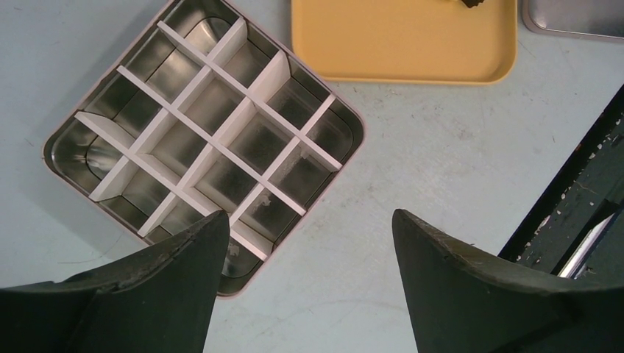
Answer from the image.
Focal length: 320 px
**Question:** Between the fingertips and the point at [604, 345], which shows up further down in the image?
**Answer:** the point at [604, 345]

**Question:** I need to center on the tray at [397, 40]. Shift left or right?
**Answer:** right

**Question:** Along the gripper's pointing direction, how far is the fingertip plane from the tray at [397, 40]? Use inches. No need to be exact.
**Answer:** around 9 in

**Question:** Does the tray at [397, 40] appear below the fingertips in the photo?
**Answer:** no

